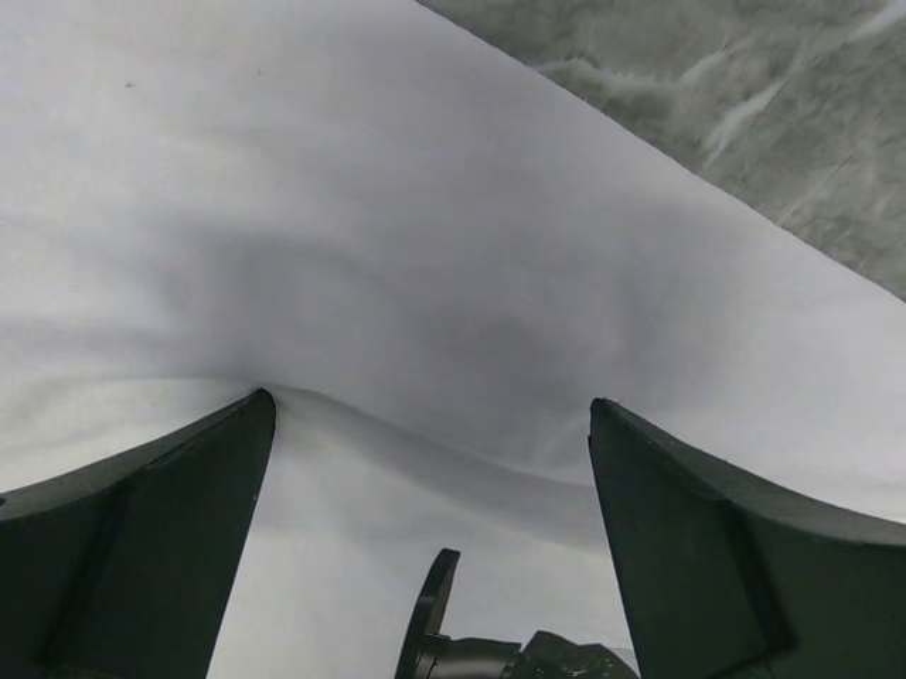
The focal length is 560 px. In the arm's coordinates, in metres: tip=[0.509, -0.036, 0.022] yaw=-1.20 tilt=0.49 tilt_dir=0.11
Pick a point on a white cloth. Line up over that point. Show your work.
White cloth: at (319, 197)
Going straight down, the gripper lands at: (426, 397)
Error right in the picture ≈ -0.024 m
Error up in the picture ≈ 0.056 m
Picture right, in the arm's axes = (cos(yaw), sin(yaw)) = (cos(-1.20), sin(-1.20)) = (0.362, -0.932)
Picture up, in the arm's axes = (-sin(yaw), cos(yaw)) = (0.932, 0.362)
Move = error right · picture right + error up · picture up = -0.024 · (0.362, -0.932) + 0.056 · (0.932, 0.362) = (0.044, 0.043) m
Target = tip + move = (0.509, -0.036) + (0.044, 0.043) = (0.553, 0.007) m
Distance to move = √(0.044² + 0.043²) = 0.062 m
Lined up before the move (within 0.02 m)? 0.062 ≥ 0.02, so no
